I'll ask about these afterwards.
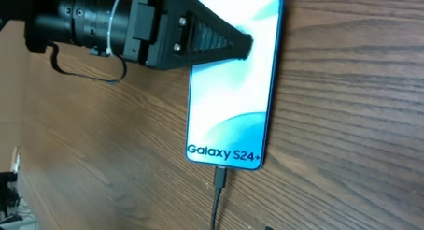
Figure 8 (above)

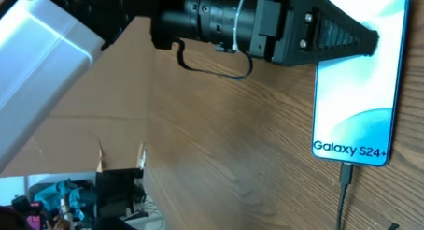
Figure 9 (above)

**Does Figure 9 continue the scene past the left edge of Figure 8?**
yes

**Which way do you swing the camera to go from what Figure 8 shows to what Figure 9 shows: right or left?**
left

